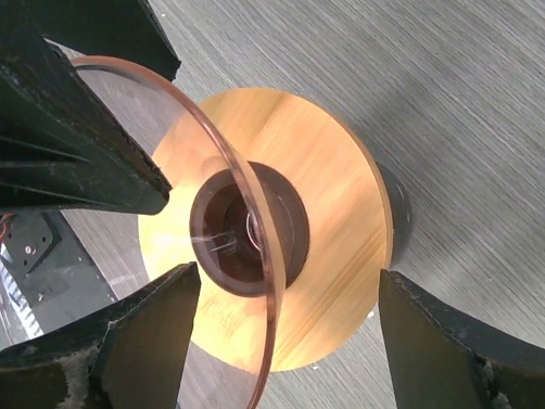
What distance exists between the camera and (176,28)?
384 millimetres

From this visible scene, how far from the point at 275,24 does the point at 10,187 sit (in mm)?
260

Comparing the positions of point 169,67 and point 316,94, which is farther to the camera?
point 316,94

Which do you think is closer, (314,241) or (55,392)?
(55,392)

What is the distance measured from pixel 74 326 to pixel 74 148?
5.4cm

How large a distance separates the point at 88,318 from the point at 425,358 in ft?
0.257

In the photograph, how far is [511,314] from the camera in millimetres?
255

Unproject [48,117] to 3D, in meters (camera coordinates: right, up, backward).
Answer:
(-0.056, 0.022, -0.110)

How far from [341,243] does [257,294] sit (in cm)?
4.2

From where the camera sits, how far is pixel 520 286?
253 mm

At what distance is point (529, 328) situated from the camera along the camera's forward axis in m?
0.250

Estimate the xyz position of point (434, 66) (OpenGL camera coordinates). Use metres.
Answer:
(0.108, 0.092, -0.281)

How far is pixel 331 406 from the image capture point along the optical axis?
1.015ft

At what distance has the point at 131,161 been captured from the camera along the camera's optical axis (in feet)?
0.435

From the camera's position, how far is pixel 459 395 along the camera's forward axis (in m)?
0.076

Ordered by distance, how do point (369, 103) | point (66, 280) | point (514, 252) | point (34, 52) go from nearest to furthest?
point (34, 52) < point (514, 252) < point (369, 103) < point (66, 280)

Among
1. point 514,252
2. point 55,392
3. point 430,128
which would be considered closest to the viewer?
point 55,392

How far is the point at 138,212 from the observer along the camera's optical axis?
156 millimetres

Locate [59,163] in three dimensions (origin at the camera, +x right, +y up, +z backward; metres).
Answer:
(-0.061, 0.012, -0.126)

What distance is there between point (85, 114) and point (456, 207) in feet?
0.767

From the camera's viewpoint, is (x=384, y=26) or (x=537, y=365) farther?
(x=384, y=26)

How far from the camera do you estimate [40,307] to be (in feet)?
1.512

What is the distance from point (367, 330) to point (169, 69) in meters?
0.216
